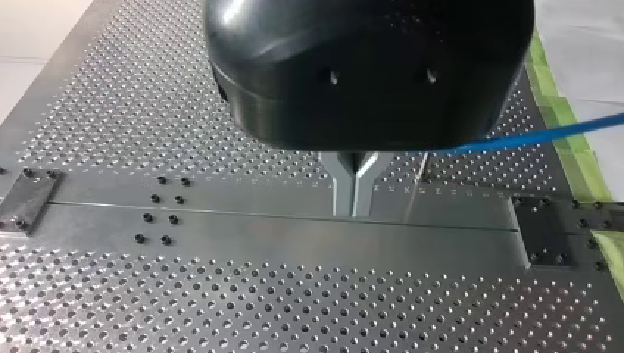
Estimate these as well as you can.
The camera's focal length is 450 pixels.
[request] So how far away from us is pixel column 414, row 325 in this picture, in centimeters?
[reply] 46.5cm
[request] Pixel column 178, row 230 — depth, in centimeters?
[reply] 52.9cm
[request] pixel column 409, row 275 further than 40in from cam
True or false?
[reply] false
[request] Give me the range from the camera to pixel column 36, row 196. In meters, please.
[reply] 0.551m
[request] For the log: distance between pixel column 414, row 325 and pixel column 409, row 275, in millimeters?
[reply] 58mm
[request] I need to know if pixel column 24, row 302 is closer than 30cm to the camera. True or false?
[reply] false
